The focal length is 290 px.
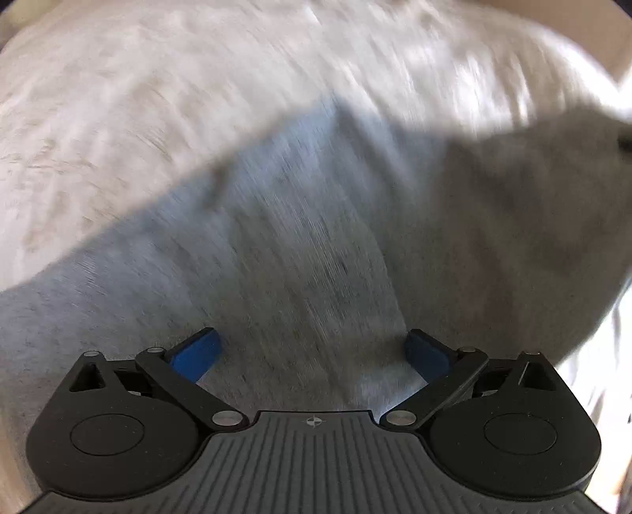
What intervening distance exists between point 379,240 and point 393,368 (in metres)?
0.074

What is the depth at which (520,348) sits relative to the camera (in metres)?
0.150

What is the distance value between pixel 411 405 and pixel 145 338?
13.2 cm

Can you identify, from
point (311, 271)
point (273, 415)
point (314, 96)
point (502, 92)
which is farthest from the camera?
point (502, 92)

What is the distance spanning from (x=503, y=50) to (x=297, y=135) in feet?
1.366

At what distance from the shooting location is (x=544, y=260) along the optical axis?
179mm

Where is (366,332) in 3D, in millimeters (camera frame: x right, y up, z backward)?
(22, -35, -143)

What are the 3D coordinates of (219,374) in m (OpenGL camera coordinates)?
(-0.050, -0.055, -0.131)

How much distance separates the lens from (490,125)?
258 mm

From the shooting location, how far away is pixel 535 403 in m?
0.055

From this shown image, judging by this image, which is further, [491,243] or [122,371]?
[491,243]

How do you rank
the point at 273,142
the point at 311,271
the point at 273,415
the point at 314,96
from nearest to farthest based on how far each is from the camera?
the point at 273,415
the point at 311,271
the point at 273,142
the point at 314,96

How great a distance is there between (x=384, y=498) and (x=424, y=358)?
0.079 m

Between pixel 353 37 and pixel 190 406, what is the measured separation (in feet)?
1.416

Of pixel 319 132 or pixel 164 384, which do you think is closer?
pixel 164 384

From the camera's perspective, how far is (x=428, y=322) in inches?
6.11

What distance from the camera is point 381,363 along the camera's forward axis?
137 millimetres

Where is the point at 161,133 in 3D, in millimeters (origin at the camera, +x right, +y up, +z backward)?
(-137, 109, -208)

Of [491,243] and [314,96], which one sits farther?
[314,96]

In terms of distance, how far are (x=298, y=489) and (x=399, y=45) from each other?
0.454m

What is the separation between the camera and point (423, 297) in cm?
16.1

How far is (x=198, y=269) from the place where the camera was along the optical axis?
149mm

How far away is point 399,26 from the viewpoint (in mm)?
355
